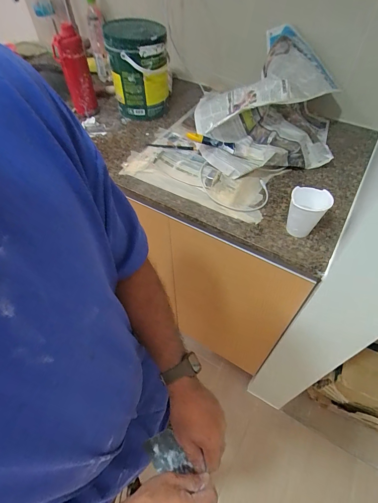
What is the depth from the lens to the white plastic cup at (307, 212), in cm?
58.5
